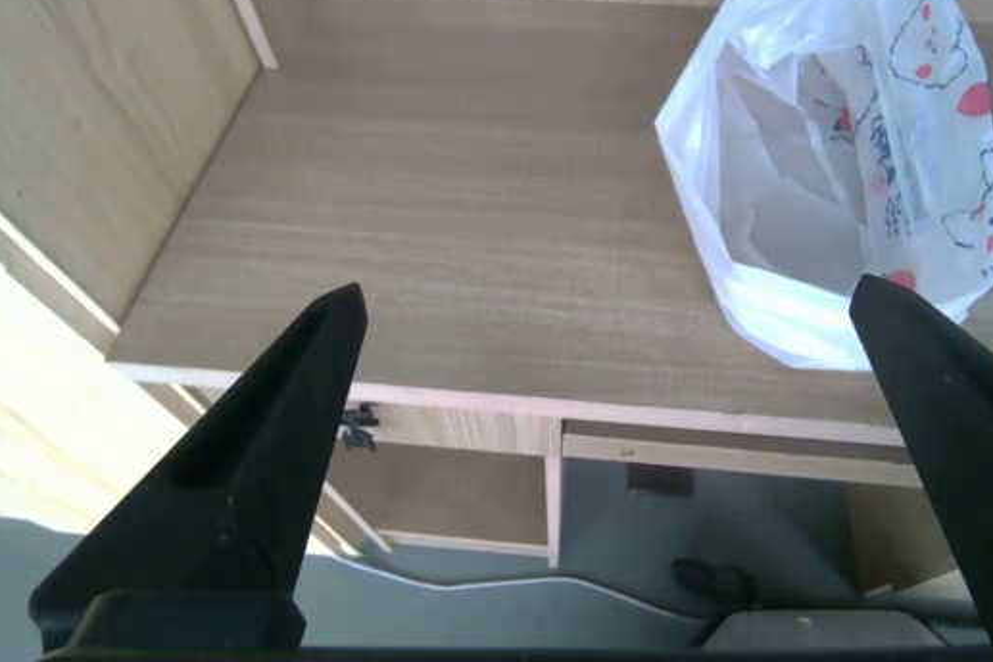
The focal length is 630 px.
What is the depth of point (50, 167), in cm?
37.0
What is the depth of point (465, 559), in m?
1.045
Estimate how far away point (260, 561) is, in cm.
8.6
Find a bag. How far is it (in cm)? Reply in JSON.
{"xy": [846, 164], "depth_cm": 51.9}
